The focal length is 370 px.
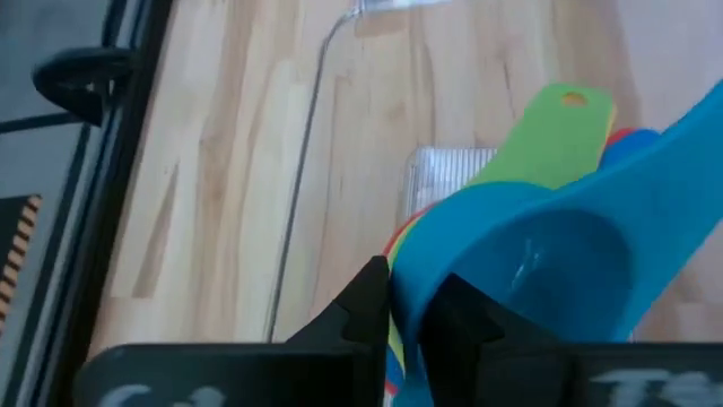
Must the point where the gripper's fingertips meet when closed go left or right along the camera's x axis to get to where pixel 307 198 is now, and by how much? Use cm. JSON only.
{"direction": "left", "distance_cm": 4.8}

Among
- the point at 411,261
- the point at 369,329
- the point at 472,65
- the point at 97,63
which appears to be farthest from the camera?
the point at 97,63

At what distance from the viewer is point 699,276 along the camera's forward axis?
168 millimetres

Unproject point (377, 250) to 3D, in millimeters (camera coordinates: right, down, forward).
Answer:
(8, 26, 218)

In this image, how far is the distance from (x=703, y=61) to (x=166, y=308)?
0.36 metres

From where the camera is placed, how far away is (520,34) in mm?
232

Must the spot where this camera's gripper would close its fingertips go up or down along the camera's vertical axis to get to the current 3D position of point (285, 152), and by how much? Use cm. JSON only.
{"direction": "up", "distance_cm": 5.8}

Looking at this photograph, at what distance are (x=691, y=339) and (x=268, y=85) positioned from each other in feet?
0.97

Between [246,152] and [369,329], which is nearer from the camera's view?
[369,329]

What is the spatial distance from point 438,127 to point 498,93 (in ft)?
0.14

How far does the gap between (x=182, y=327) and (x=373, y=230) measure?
5.68 inches

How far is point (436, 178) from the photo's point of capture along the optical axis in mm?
221

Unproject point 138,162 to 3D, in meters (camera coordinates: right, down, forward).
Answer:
(-0.188, -0.037, 0.302)

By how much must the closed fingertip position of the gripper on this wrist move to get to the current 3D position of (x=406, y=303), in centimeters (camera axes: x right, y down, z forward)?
(-0.1, 0.2, -2.8)

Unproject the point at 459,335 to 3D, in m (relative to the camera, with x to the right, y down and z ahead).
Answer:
(0.017, 0.023, 0.065)

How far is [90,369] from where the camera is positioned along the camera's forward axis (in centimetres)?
3.6

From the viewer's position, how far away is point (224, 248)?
0.823ft

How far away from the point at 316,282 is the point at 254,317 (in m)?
0.05

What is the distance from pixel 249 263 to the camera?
0.792 feet

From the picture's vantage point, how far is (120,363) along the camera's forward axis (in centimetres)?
3.5

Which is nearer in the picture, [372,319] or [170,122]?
[372,319]

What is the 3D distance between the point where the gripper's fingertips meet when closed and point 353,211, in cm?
12.3

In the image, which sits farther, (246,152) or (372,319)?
(246,152)

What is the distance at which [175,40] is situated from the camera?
0.34 m

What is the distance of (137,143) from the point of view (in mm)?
308

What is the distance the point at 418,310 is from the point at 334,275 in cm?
14.7

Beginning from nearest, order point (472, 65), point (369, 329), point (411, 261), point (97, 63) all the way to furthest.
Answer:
1. point (369, 329)
2. point (411, 261)
3. point (472, 65)
4. point (97, 63)
